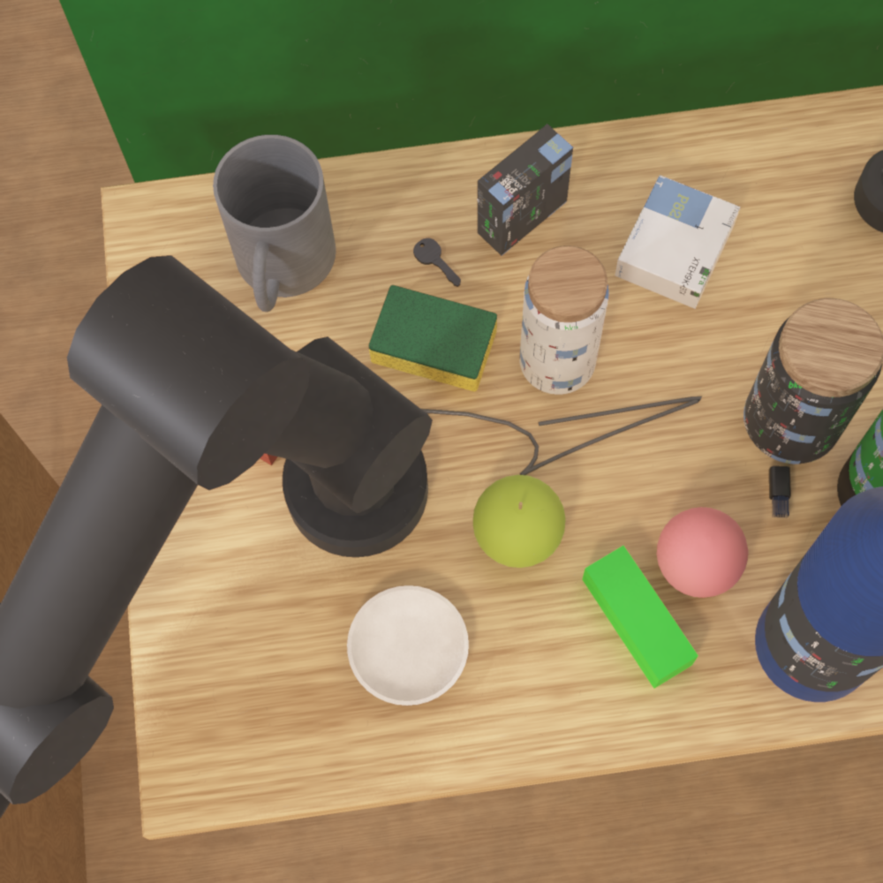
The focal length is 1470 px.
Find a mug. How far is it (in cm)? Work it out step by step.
Pixel: (270, 199)
Edge pixels: (253, 138), (303, 292)
Size in the image = √((303 - 253)² + (292 - 138)²) = 162 px
True size ≈ 13.3 cm
Distance = focal length · true size / size in the image = 1470 · 13.3 / 162 = 120.7 cm
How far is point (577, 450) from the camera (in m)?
1.153
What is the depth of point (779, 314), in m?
1.193
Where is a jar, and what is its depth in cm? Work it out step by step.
Pixel: (813, 380)
Edge pixels: (765, 357), (861, 404)
Size in the image = √((861 - 765)² + (404 - 357)²) = 107 px
True size ≈ 7.4 cm
Distance = focal length · true size / size in the image = 1470 · 7.4 / 107 = 101.7 cm
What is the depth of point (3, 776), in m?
0.864
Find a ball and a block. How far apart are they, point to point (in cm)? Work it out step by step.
Ball: at (702, 552), depth ≈ 105.6 cm
Block: at (638, 616), depth ≈ 107.4 cm
Gap in the image plane ≈ 6.5 cm
Depth gap = 107.4 - 105.6 = 1.8 cm
Straight-line distance = √(gap in the image plane² + depth gap²) = √(6.5² + 1.8²) = 6.7 cm
